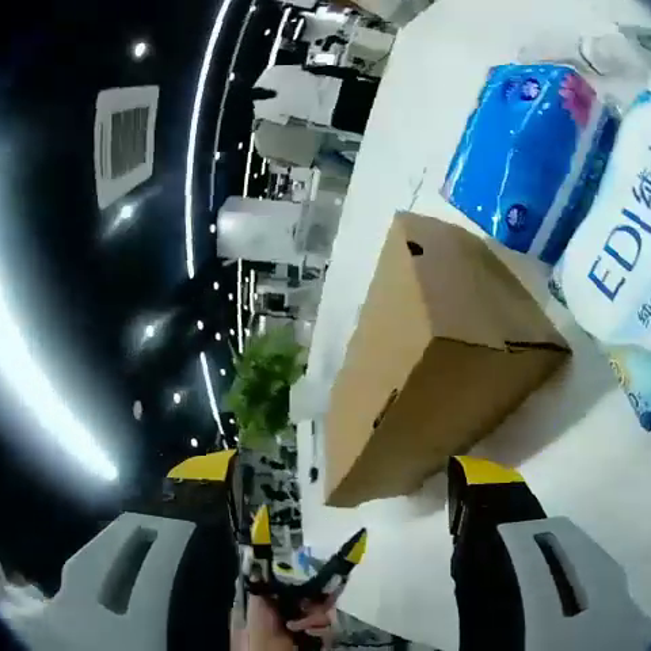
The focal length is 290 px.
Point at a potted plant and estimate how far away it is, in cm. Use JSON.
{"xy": [270, 365], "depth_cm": 80.3}
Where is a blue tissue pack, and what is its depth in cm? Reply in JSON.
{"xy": [529, 159], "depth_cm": 11.3}
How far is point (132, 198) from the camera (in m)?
2.23
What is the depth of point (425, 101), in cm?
36.2
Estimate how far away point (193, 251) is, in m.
3.97
